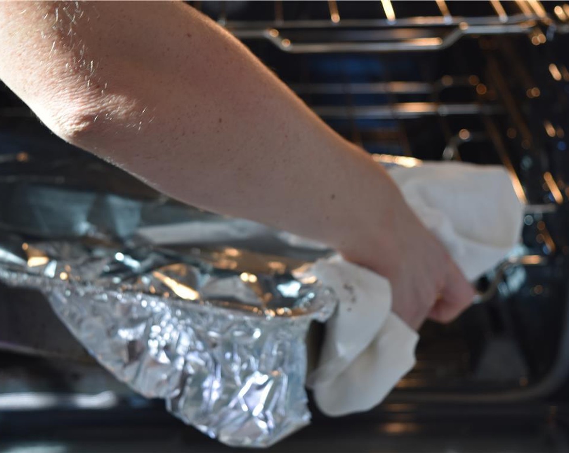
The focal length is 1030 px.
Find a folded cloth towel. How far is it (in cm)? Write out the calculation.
Position in the image: (367, 294)
Edge pixels: (317, 403), (492, 167)
Size in pixels = √((492 - 317)² + (403 - 167)²) = 294 px
Physical size ≈ 27.0 cm
Depth = focal length · physical size / size in pixels = 1030 · 27.0 / 294 = 94.6 cm
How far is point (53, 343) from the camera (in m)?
0.97
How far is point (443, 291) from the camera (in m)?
1.00
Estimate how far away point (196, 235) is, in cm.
96.7
